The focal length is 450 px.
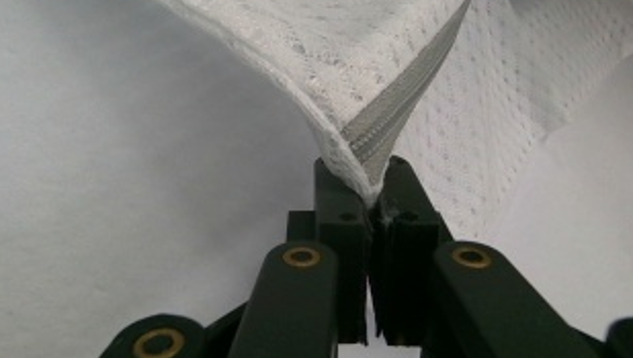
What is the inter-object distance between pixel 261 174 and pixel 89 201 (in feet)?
0.14

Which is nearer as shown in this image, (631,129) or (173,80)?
(173,80)

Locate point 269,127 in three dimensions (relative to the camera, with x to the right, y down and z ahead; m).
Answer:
(-0.014, -0.015, 0.128)

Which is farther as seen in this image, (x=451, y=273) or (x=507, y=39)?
(x=507, y=39)

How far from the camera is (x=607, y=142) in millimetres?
211

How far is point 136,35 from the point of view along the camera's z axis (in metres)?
0.12

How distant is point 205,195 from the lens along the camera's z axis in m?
0.12

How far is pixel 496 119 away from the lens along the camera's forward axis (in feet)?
0.58

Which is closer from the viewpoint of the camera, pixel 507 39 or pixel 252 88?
pixel 252 88

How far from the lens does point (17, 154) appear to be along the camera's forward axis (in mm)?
98

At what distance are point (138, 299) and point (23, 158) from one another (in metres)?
0.04

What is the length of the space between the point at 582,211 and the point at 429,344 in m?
0.15

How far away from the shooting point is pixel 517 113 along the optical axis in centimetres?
18.4

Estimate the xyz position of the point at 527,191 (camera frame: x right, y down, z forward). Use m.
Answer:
(0.083, 0.005, 0.176)

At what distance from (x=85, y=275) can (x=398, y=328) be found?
69 millimetres

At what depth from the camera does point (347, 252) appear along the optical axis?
78mm

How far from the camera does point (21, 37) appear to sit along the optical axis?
0.10 meters
